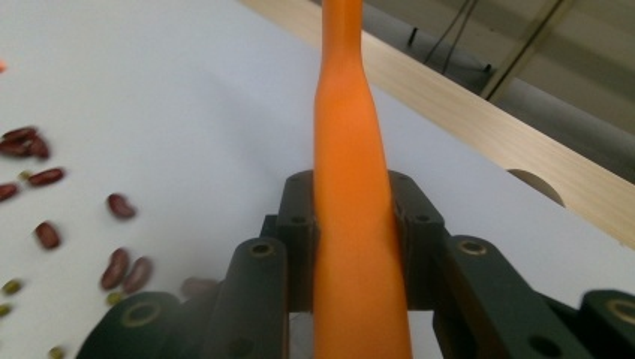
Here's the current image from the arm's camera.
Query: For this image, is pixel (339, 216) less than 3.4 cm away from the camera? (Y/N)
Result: N.
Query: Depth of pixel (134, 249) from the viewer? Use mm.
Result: Close to 140 mm.
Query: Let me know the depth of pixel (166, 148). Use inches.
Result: Looks like 7.0 in.
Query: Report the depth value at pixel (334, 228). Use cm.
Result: It's about 8.0 cm away.
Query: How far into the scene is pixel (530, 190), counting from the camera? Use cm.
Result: That's 20.7 cm.
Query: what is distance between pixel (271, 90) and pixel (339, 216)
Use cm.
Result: Just about 16.1 cm.
